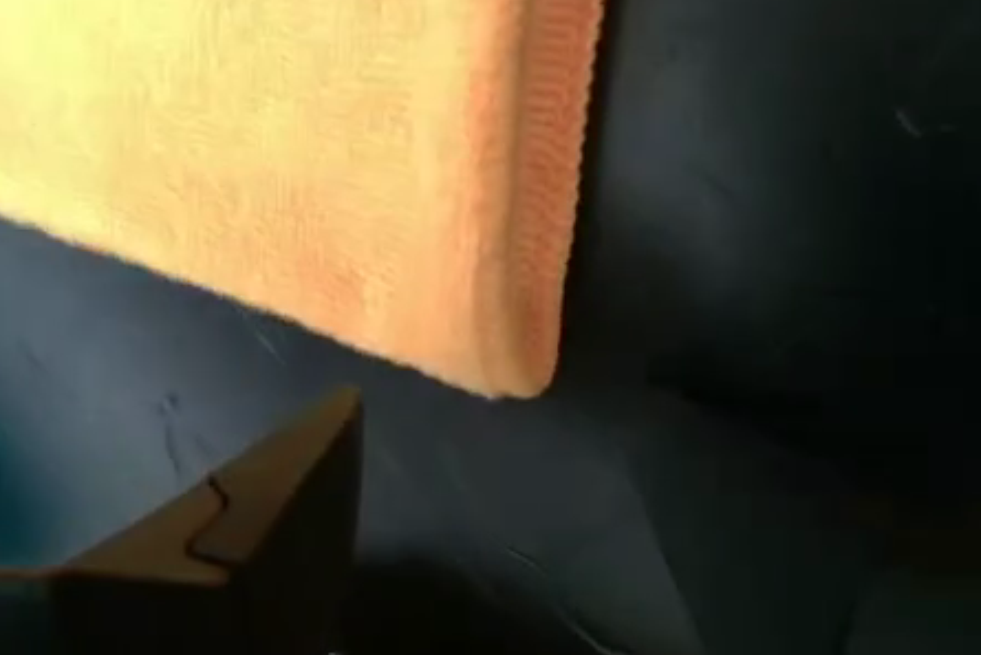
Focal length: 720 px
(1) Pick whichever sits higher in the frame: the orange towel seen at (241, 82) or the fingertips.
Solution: the orange towel seen at (241, 82)
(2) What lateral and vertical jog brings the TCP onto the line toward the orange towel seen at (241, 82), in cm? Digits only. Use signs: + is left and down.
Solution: (4.0, -4.9)
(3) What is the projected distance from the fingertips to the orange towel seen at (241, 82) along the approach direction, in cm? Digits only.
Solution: 1.5
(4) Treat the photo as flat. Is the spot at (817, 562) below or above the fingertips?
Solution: below
